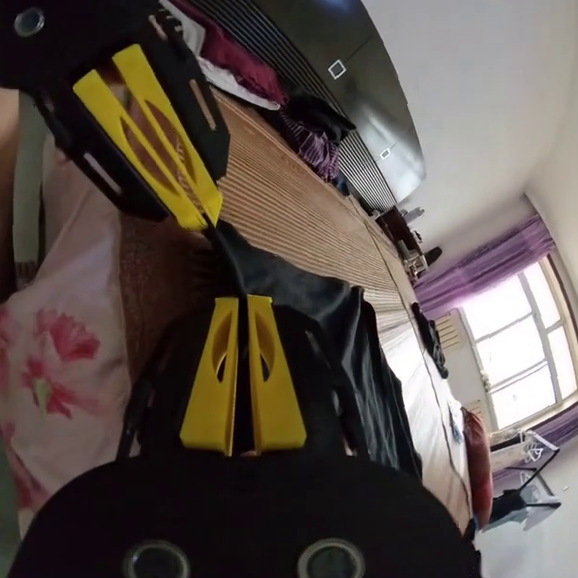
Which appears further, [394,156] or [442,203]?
[442,203]

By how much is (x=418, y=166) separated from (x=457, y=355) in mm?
5096

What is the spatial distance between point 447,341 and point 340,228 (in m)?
6.448

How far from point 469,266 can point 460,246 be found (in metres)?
0.548

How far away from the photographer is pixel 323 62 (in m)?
1.367

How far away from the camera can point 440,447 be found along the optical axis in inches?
47.11

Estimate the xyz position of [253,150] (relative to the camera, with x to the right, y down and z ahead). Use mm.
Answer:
(-96, -410, 725)

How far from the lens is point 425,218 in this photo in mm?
4399

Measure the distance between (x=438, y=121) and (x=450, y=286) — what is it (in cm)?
471.6

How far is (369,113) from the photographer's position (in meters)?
1.906

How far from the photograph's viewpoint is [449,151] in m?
2.840

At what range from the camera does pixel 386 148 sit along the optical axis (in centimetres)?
237.0

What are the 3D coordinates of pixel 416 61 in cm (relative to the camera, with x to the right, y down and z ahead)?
(112.8, -176.7, 156.4)

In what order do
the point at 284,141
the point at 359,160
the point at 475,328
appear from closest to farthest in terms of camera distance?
the point at 284,141 < the point at 359,160 < the point at 475,328

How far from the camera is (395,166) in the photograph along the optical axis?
2.681 metres

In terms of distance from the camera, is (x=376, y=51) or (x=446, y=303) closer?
(x=376, y=51)

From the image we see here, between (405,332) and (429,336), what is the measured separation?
2.633 ft

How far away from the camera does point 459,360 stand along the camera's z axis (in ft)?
19.503

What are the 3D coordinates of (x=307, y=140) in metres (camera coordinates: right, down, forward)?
(0.117, -0.732, 1.215)

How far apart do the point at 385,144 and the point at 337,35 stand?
125.7cm

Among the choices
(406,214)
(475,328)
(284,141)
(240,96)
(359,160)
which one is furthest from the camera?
(475,328)

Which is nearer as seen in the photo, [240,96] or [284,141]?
[240,96]

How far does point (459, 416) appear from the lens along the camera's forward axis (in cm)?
209.6
